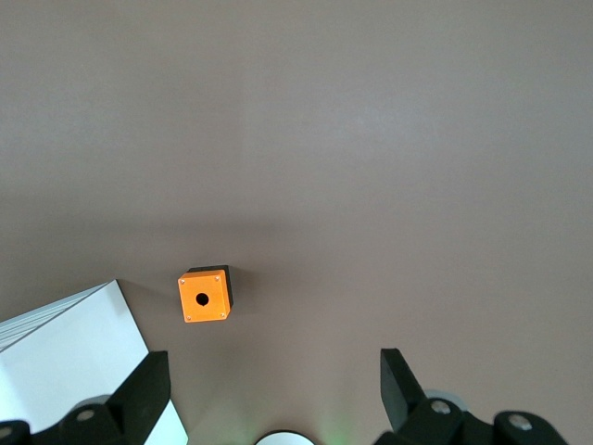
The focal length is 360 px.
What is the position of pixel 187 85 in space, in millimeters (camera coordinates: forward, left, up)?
(600, 186, 232)

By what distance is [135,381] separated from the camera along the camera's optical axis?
12.2 centimetres

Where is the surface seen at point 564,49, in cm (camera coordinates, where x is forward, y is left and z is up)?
(57.4, -43.0, 28.1)

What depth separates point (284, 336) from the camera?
672 mm

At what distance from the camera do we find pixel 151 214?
638 millimetres

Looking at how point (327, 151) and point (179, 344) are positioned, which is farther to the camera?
point (179, 344)

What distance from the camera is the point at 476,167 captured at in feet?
2.000

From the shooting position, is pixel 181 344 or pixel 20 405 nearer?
pixel 20 405

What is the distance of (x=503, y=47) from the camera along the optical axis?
0.576 m

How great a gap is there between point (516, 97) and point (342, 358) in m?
0.547

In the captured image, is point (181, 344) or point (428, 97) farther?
point (181, 344)

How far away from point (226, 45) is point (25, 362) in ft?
1.731

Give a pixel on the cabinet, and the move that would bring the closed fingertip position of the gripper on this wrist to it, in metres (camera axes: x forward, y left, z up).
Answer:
[66, 356], offset (0.317, 0.304, -0.120)

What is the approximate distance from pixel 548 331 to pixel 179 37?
32.84 inches

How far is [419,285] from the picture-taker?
0.647 m

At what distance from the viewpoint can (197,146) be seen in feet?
2.023

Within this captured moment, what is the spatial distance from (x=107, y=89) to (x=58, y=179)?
18.3cm

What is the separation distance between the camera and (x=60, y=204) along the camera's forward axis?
0.639 meters
